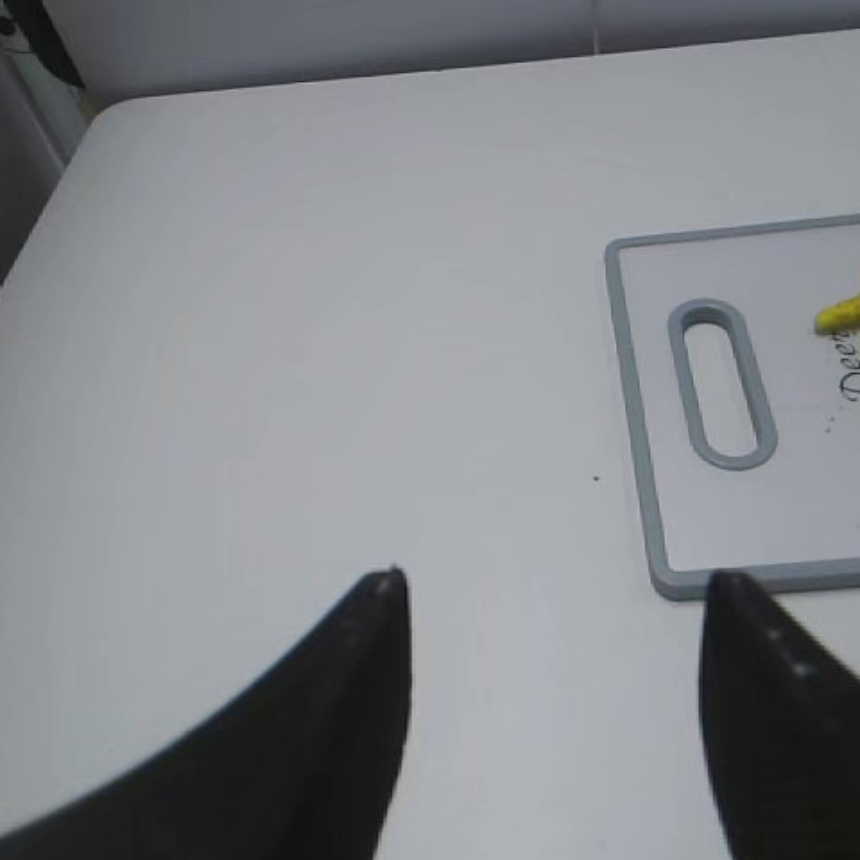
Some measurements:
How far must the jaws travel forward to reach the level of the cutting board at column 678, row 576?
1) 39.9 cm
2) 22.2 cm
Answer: 2
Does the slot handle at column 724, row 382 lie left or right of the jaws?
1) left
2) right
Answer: 2
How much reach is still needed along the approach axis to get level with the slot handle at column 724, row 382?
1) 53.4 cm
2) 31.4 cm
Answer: 2
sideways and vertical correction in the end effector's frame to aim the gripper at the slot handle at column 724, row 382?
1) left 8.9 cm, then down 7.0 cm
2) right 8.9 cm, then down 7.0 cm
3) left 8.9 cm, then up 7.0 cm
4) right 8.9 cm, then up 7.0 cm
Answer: 2
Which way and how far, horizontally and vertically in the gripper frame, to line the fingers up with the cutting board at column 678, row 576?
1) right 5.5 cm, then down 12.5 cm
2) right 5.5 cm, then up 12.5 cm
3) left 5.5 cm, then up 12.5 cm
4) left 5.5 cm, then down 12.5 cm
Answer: 1
